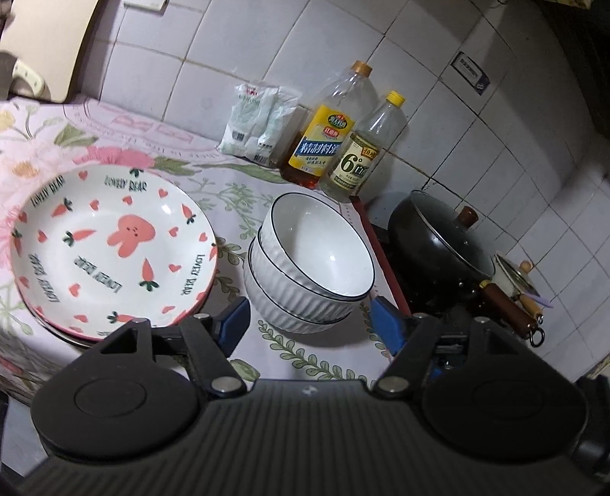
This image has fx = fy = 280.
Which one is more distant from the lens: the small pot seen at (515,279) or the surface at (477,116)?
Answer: small pot seen at (515,279)
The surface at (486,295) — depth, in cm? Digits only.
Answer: 38.1
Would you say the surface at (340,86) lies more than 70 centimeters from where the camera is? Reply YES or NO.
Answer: NO
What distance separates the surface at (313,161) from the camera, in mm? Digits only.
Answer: 511
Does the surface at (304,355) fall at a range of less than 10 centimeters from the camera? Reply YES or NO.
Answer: NO
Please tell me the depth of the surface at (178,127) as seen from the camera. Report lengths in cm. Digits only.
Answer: 47.7
